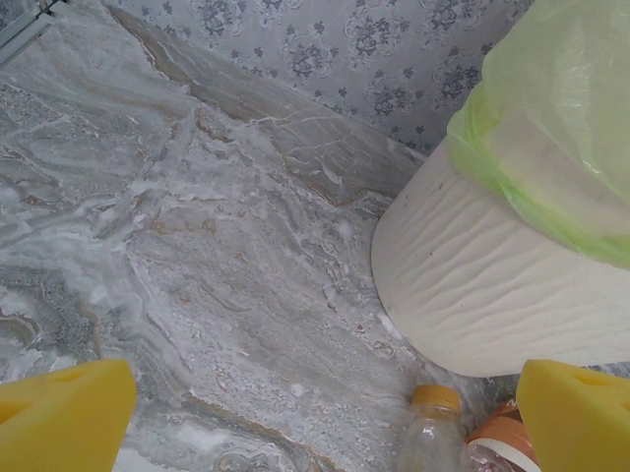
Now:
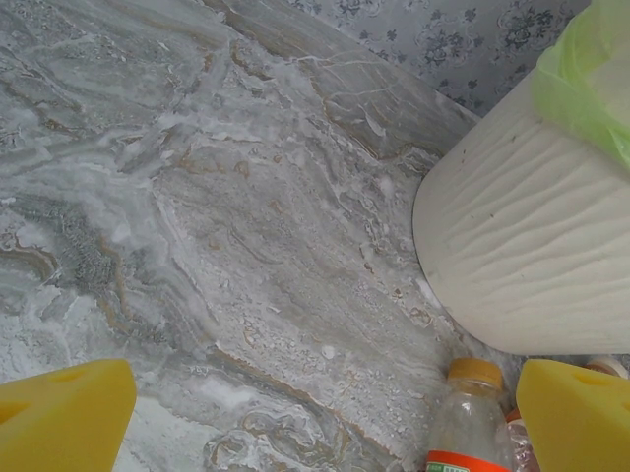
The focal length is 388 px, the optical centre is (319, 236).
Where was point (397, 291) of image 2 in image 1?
[359, 327]
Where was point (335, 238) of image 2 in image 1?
[298, 282]
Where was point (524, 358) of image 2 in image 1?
[485, 379]
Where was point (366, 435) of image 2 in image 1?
[337, 466]
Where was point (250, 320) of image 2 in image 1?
[222, 365]
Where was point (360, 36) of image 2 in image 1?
[315, 94]
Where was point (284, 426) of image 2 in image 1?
[258, 464]
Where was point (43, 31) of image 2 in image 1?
[23, 117]
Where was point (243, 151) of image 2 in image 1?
[210, 210]
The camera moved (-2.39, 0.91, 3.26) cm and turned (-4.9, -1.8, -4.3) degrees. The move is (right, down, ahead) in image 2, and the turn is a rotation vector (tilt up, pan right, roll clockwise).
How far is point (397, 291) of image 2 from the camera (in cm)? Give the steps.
Same point in image 1: (359, 327)
Lens distortion: small
With the camera's turn undone = (359, 327) rotated by (4.9, 1.8, 4.3) degrees = (365, 296)
Disparity in x = 365 − 397 = -32 px
Pixels from centre = 365 − 319 = 46 px
Depth = (focal length × move right − pixels from centre × move ahead) ÷ disparity = (388 × (-2.39) − 46 × 3.26) ÷ (-32) = (-927.32 − 149.96) ÷ (-32) = -1077.28 ÷ (-32) = 33.7 cm
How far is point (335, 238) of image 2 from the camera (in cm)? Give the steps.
Same point in image 1: (298, 282)
Lens distortion: small
With the camera's turn undone = (298, 282) rotated by (4.9, 1.8, 4.3) degrees = (308, 247)
Disparity in x = 308 − 335 = -27 px
Pixels from centre = 308 − 319 = -11 px
Depth = (focal length × move right − pixels from centre × move ahead) ÷ disparity = (388 × (-2.39) − (-11) × 3.26) ÷ (-27) = (-927.32 − (-35.86)) ÷ (-27) = -891.46 ÷ (-27) = 33.0 cm
